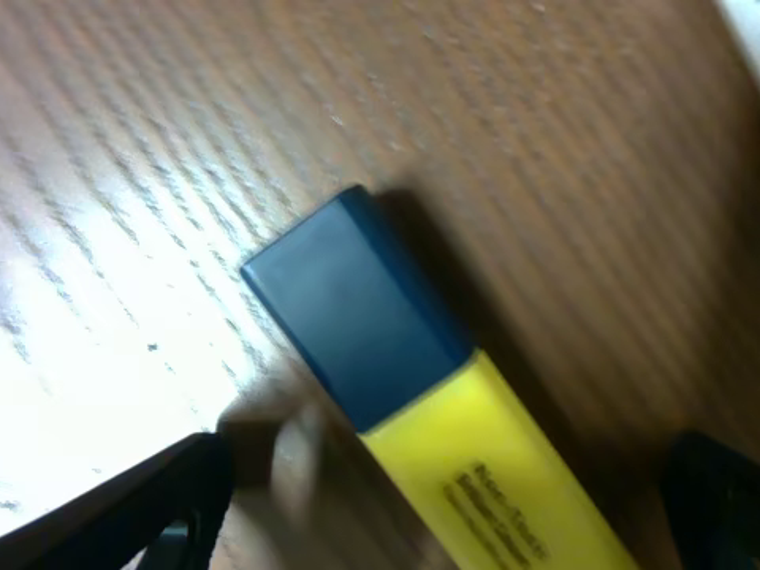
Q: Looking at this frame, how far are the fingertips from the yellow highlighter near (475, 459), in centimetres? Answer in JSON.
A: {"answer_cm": 1.7}
